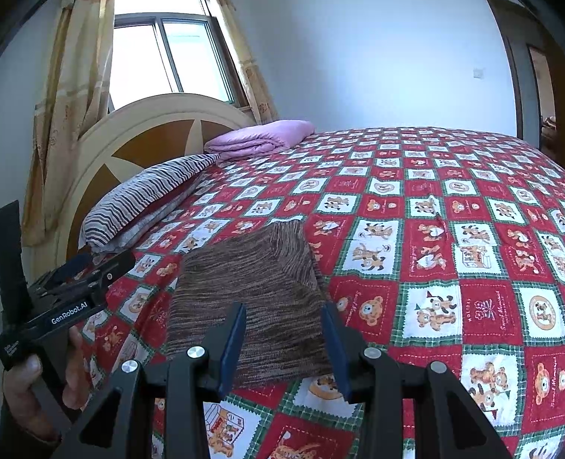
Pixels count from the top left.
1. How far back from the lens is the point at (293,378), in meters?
0.184 meters
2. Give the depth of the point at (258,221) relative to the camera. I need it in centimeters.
50.3 centimeters
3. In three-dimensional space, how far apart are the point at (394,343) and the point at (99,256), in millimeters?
883 millimeters
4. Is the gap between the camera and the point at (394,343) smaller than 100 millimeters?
no
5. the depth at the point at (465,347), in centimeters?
14.9 centimeters
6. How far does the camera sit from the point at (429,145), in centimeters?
72.0 centimeters
